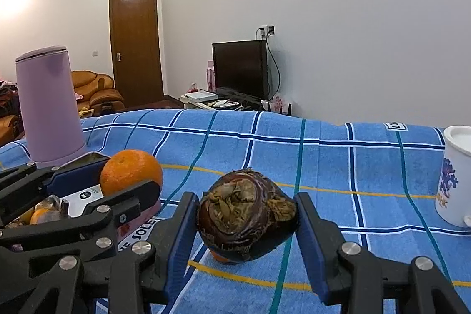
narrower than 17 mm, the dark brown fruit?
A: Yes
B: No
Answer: B
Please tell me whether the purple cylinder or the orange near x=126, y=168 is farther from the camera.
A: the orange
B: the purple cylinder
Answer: B
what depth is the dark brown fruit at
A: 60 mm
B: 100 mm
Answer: B
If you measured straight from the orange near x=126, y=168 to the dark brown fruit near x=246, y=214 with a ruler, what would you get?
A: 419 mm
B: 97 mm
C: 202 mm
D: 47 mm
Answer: B
